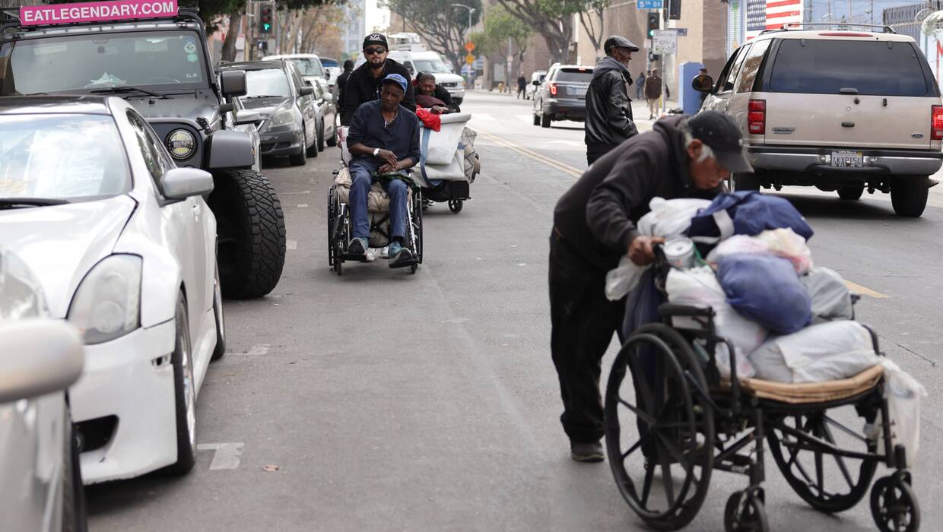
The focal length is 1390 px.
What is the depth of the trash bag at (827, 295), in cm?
451.6
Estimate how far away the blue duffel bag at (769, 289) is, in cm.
434.8
